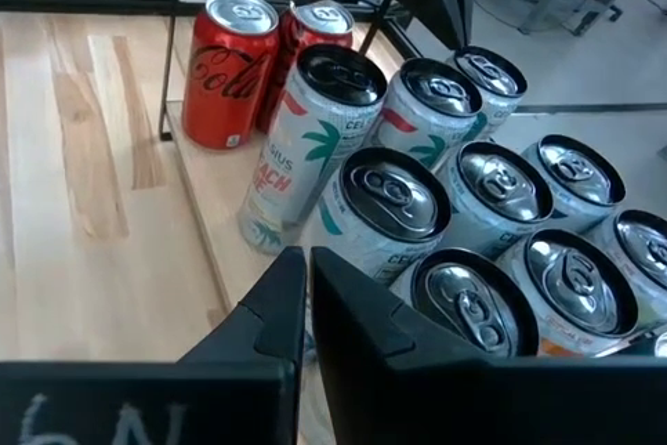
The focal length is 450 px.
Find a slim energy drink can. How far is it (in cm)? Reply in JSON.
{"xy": [432, 98], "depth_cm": 26.2}
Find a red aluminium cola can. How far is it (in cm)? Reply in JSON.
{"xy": [236, 22], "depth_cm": 31.4}
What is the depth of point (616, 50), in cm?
320.8
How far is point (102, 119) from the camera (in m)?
0.455
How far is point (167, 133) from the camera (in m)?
0.460
